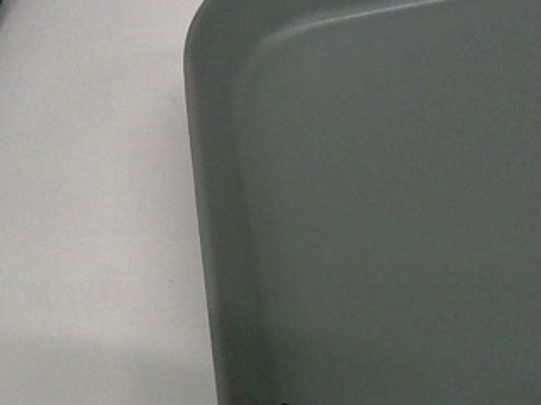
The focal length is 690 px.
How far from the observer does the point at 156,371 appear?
0.516 feet

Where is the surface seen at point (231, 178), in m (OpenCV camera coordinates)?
(-0.008, -0.005, 0.137)

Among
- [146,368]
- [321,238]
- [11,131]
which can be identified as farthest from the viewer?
[11,131]

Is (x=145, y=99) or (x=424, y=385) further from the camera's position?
(x=145, y=99)

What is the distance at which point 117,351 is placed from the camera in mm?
163

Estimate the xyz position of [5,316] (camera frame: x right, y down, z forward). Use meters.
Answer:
(-0.069, 0.029, 0.169)

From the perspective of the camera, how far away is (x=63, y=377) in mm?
160

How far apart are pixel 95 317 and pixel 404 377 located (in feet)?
0.29

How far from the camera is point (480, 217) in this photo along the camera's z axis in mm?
126

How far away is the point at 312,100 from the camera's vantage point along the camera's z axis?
14.7 centimetres

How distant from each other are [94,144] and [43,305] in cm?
5.5

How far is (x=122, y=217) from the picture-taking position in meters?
0.18

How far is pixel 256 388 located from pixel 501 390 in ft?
0.12

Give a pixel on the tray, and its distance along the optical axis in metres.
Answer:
(474, 199), 0.129 metres

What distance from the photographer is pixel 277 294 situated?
121 mm

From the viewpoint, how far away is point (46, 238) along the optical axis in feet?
0.60

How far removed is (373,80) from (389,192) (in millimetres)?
29

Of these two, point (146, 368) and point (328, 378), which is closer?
point (328, 378)
